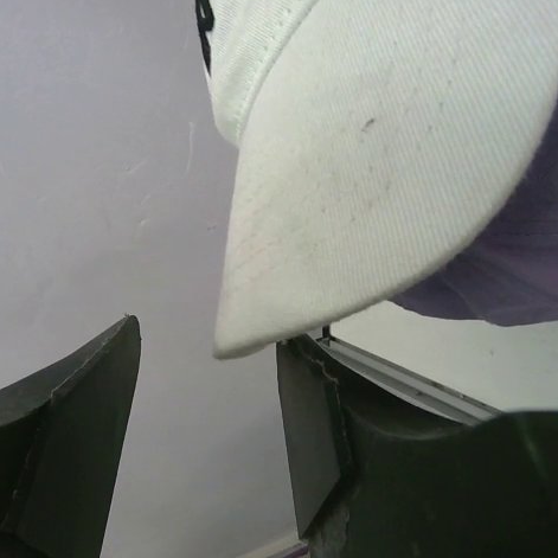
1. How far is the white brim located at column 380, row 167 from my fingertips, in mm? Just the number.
82
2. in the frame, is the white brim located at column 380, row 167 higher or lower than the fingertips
higher
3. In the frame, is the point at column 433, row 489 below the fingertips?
yes
